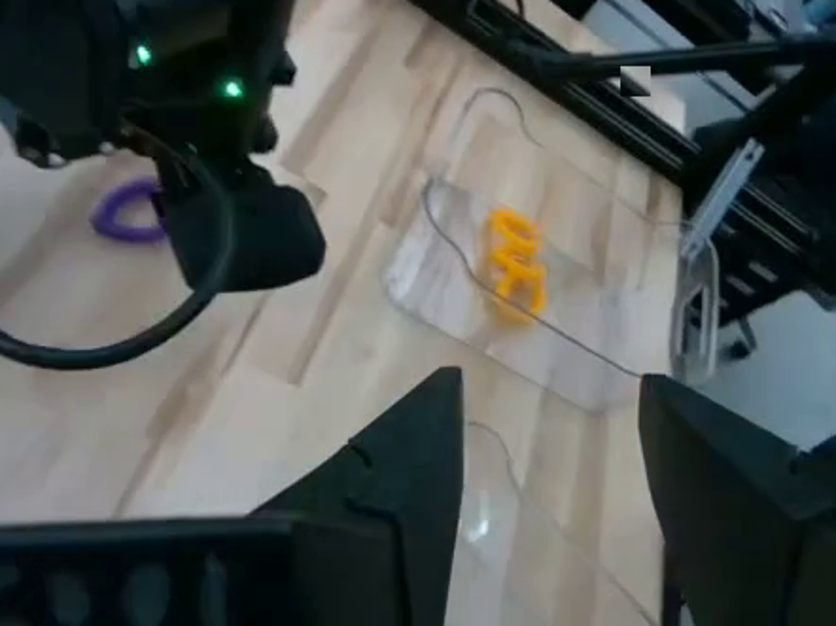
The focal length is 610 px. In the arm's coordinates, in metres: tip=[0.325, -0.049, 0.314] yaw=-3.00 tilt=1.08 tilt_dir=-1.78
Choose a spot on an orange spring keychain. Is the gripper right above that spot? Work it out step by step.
Orange spring keychain: pixel (513, 273)
Spot straight below the gripper: (205, 616)
Gap right in the image ~ 0.174 m
Gap up in the image ~ 0.278 m
Image right, in the arm's axes = (cos(yaw), sin(yaw)) = (cos(-3.00), sin(-3.00)) = (-0.990, -0.141)
Image up, in the arm's axes = (-sin(yaw), cos(yaw)) = (0.141, -0.990)
Move = gap right * image right + gap up * image up = 0.174 * (-0.990, -0.141) + 0.278 * (0.141, -0.990) = (-0.133, -0.300) m
Target = tip + move = (0.325, -0.049) + (-0.133, -0.300) = (0.192, -0.349) m
Distance to move = sqrt((-0.133)**2 + (-0.300)**2) = 0.328 m
Lined up (within 0.02 m)? 0.328 >= 0.02, so no
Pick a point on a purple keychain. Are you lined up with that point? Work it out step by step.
Purple keychain: pixel (135, 191)
Spot straight below the gripper: (205, 616)
Gap right in the image ~ -0.112 m
Gap up in the image ~ 0.235 m
Image right, in the arm's axes = (cos(yaw), sin(yaw)) = (cos(-3.00), sin(-3.00)) = (-0.990, -0.141)
Image up, in the arm's axes = (-sin(yaw), cos(yaw)) = (0.141, -0.990)
Move = gap right * image right + gap up * image up = -0.112 * (-0.990, -0.141) + 0.235 * (0.141, -0.990) = (0.144, -0.217) m
Target = tip + move = (0.325, -0.049) + (0.144, -0.217) = (0.469, -0.266) m
Distance to move = sqrt(0.144**2 + (-0.217)**2) = 0.260 m
Lined up (within 0.02 m)? 0.260 >= 0.02, so no
